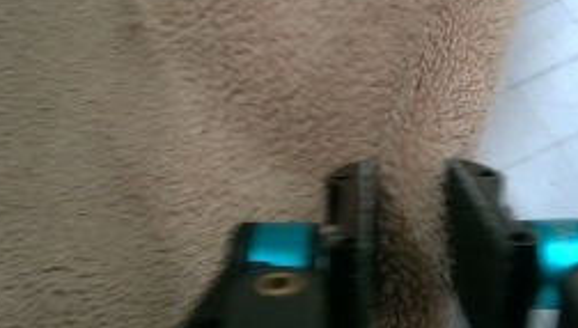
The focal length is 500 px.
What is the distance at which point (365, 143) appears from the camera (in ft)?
0.349

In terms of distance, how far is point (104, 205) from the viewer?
0.121 metres

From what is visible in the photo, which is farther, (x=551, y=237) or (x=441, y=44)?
(x=441, y=44)

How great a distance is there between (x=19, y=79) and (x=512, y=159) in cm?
12.6

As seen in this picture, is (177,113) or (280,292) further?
(177,113)

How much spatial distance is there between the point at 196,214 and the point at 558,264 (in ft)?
0.246

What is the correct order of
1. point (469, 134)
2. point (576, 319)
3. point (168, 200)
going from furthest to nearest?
1. point (168, 200)
2. point (469, 134)
3. point (576, 319)

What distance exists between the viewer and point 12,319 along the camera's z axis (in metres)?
0.108

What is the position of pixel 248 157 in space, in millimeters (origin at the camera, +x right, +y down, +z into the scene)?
(-9, -1, 117)

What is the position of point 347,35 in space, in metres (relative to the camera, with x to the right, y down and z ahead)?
(0.014, -0.031, 0.120)

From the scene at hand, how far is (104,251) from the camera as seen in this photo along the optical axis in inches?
4.48

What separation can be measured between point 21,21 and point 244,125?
0.073m

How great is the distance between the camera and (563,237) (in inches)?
2.68

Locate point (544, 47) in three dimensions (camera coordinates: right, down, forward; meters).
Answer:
(0.064, -0.030, 0.119)

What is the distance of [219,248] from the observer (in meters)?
0.106

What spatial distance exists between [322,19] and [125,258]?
72mm

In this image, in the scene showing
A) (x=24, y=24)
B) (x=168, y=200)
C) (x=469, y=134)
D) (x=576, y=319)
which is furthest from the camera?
(x=24, y=24)

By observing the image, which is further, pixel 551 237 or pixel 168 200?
pixel 168 200

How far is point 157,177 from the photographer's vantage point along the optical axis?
0.122 meters

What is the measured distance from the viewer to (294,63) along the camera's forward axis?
0.122 m

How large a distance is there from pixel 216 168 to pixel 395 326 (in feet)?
0.181

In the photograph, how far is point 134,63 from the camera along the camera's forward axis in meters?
0.142

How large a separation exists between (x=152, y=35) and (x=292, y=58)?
0.043 metres
